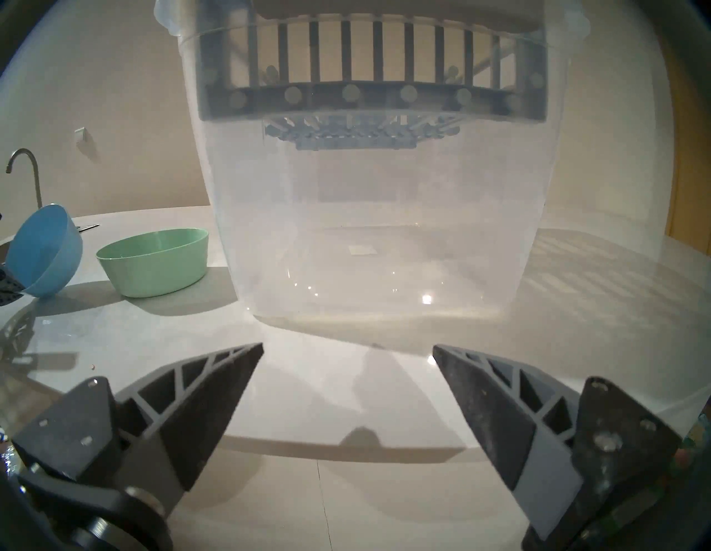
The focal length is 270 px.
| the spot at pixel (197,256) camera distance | 267 mm |
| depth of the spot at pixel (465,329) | 196 mm |
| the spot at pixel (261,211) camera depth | 172 mm |
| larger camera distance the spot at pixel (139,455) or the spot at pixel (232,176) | The spot at pixel (232,176) |
